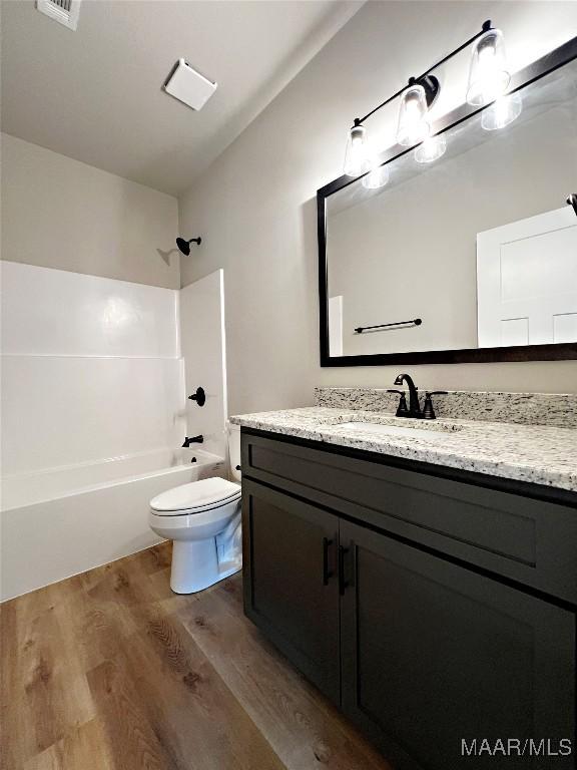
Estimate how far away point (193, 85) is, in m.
1.800
